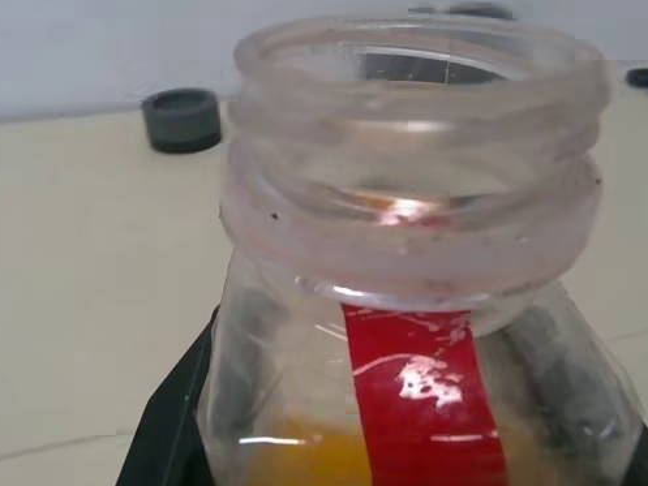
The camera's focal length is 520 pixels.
depth at point (172, 125) (mm): 408
depth reading for point (207, 107) (mm): 415
point (153, 99) distance from lens (mm): 425
